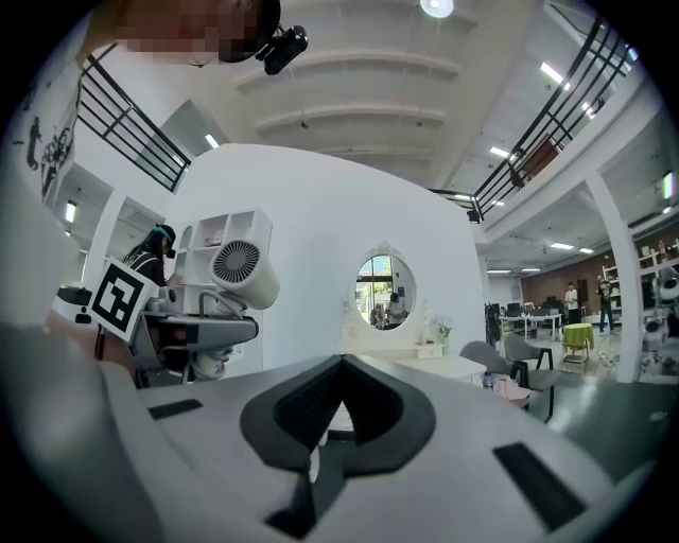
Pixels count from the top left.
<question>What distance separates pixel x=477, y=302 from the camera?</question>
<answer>about 43.6 inches</answer>
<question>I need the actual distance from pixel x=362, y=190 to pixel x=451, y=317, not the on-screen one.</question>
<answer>about 52.6 inches</answer>
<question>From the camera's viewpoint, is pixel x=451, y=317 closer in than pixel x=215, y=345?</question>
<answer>no</answer>
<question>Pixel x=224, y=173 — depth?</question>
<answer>about 67.8 inches</answer>
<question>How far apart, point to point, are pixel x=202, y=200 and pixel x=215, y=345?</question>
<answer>about 99.3 inches</answer>
